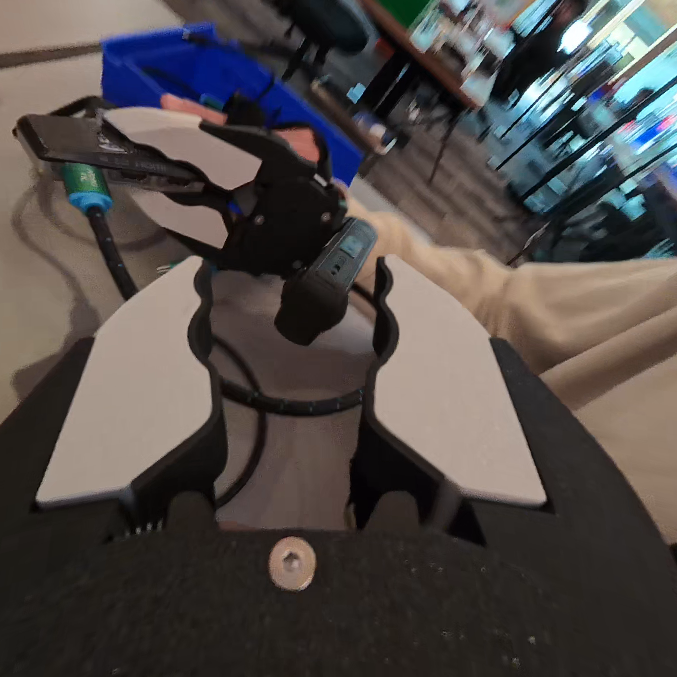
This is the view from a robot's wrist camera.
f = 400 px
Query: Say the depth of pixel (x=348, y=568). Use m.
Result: The camera is 0.053 m from pixel (x=348, y=568).
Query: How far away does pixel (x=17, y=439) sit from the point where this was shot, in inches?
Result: Pixel (x=17, y=439) sits about 2.6 in away.
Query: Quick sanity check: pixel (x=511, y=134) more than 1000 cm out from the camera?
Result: no
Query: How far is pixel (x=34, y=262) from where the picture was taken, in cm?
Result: Approximately 31.5 cm.
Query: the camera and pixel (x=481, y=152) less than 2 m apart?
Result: no
